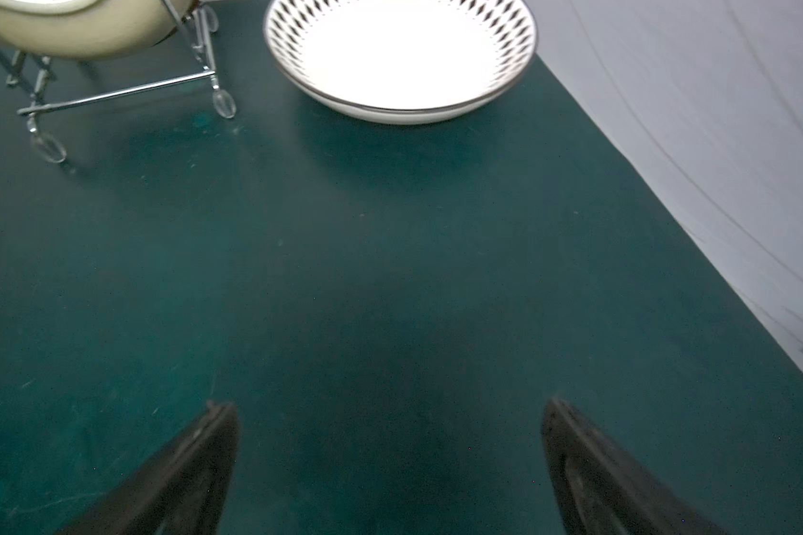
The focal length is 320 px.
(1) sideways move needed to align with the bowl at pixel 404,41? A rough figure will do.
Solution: Right by 2 centimeters.
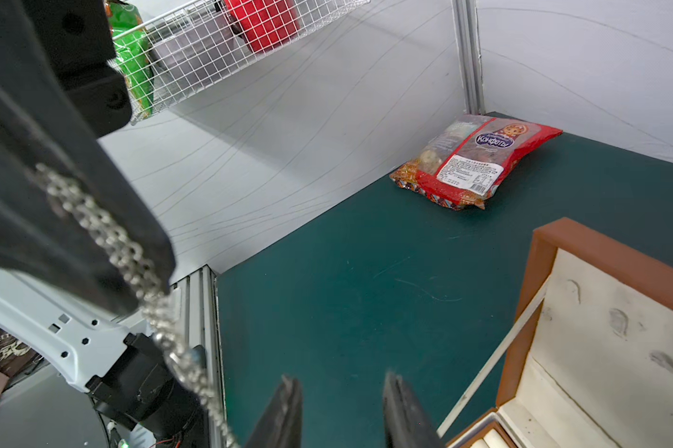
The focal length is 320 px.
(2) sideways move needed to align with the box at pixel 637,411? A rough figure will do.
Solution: Right by 17 centimeters.
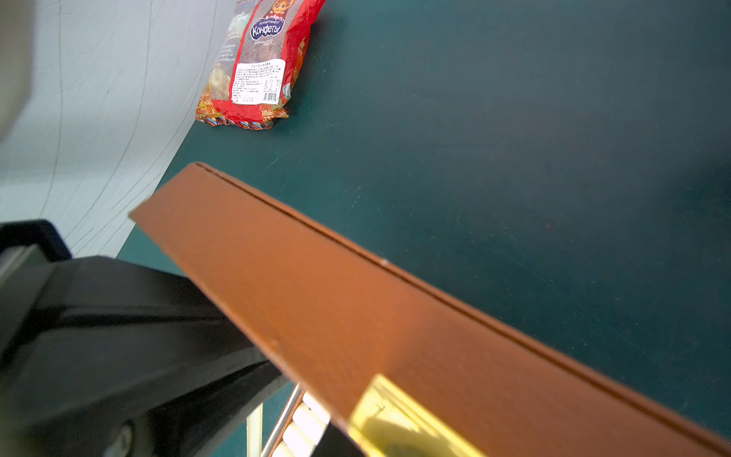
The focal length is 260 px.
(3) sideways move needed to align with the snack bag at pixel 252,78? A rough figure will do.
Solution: Left by 19 centimeters.
